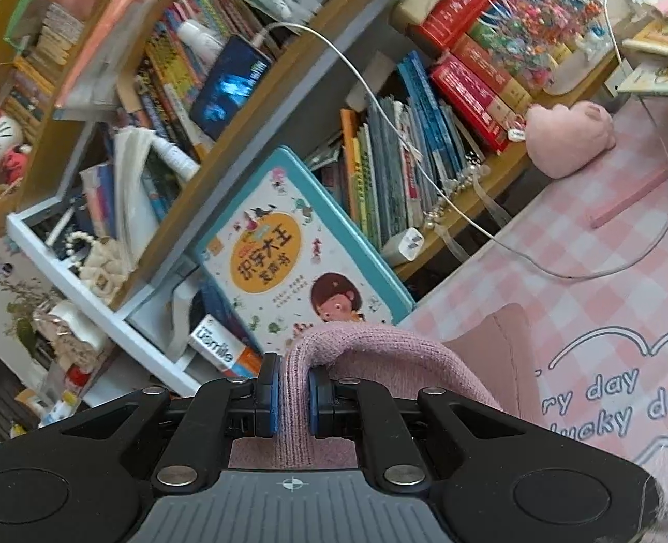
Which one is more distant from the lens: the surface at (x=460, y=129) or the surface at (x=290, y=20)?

surface at (x=460, y=129)

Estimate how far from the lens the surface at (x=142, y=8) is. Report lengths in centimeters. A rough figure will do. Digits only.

40

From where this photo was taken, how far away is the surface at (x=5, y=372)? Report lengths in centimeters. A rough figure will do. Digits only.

133

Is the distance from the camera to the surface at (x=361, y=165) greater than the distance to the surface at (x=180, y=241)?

No.

